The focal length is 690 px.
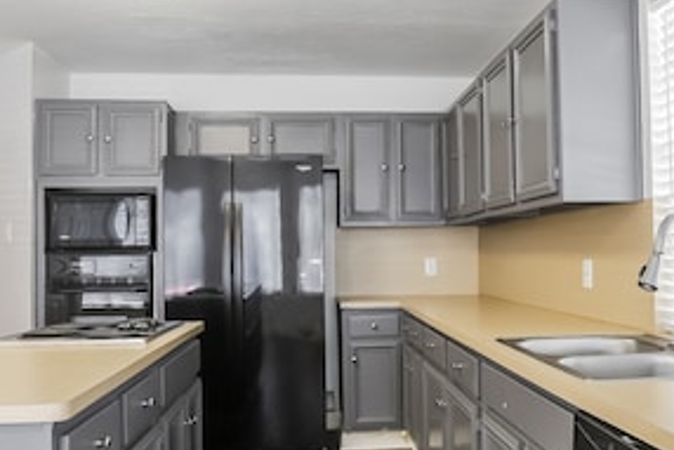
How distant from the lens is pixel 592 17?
7.84 ft

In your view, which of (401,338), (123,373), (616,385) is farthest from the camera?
(401,338)

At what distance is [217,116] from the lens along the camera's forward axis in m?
4.56

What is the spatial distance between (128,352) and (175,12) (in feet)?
6.73

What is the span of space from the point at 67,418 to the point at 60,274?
2951mm

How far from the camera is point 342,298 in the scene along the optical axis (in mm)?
4633

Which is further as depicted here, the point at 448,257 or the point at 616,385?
the point at 448,257

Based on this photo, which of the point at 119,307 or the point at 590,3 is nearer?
the point at 590,3

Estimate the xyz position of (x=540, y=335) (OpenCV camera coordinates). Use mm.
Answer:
(704, 381, 2288)

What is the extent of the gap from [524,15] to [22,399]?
2.97m

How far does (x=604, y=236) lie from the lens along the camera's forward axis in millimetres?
2680

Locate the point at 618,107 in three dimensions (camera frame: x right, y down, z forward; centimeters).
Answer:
(101, -42, 238)

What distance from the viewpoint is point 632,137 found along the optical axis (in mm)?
2369

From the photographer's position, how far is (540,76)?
2530mm

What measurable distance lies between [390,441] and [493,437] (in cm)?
227

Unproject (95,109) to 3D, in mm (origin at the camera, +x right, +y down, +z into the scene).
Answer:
(-1415, -682, 4343)

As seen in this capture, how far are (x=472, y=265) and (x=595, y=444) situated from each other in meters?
3.50

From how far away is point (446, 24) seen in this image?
12.1 ft

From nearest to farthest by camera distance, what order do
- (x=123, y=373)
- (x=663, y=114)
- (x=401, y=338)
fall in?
(x=123, y=373), (x=663, y=114), (x=401, y=338)

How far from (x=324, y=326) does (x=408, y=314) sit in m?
0.50

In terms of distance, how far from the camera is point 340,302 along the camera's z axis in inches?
168

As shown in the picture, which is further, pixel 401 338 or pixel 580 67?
pixel 401 338

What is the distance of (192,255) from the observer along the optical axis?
4101 mm
